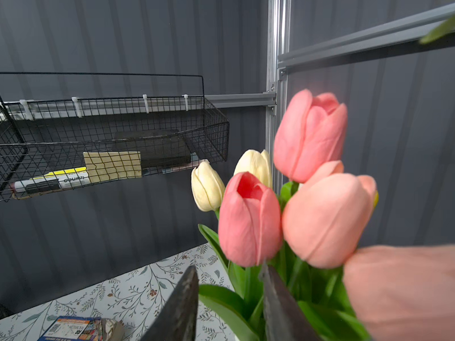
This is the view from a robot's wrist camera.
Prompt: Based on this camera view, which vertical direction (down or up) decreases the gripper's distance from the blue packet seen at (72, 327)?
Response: Down.

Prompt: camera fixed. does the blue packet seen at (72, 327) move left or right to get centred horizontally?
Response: Right.

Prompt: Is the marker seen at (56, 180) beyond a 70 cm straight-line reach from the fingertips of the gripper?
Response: No.

